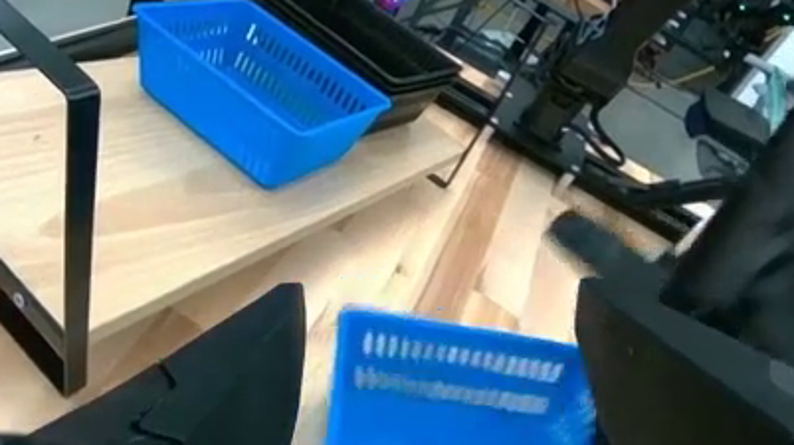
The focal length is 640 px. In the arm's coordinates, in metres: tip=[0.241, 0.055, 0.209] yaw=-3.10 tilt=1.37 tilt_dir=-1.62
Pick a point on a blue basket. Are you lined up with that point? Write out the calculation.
Blue basket: at (262, 129)
Where the gripper would land if lowered straight down: below the image
Error right in the image ≈ -0.033 m
Error up in the image ≈ 0.271 m
Image right, in the arm's axes = (cos(yaw), sin(yaw)) = (cos(-3.10), sin(-3.10)) = (-0.999, -0.042)
Image up, in the arm's axes = (-sin(yaw), cos(yaw)) = (0.042, -0.999)
Move = error right * image right + error up * image up = -0.033 * (-0.999, -0.042) + 0.271 * (0.042, -0.999) = (0.044, -0.269) m
Target = tip + move = (0.241, 0.055) + (0.044, -0.269) = (0.285, -0.214) m
Distance to move = sqrt(0.044^2 + (-0.269)^2) = 0.273 m
Lined up (within 0.02 m)? 0.273 >= 0.02, so no
